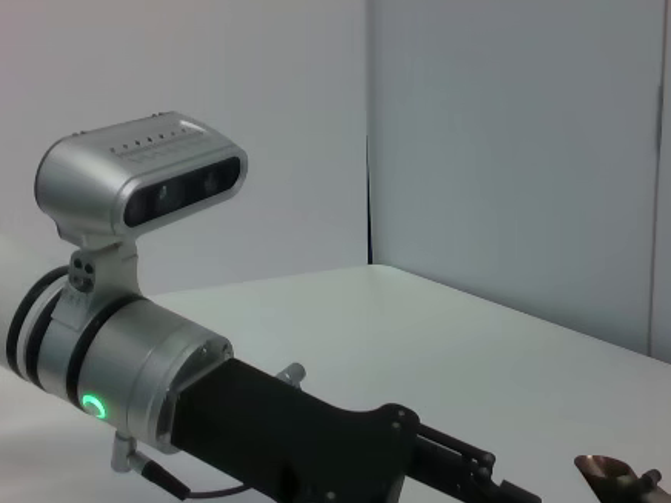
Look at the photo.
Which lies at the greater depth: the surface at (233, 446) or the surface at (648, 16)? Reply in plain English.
The surface at (648, 16) lies farther out.
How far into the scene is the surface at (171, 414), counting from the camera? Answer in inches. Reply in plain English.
15.2in, roughly.
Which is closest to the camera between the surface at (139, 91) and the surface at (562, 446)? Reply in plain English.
The surface at (562, 446), I think.
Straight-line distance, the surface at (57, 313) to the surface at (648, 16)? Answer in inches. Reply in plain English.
I'd say 18.7in.
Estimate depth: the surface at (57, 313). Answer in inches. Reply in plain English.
Somewhere near 16.0in.
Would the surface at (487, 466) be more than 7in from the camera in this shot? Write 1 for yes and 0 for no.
1
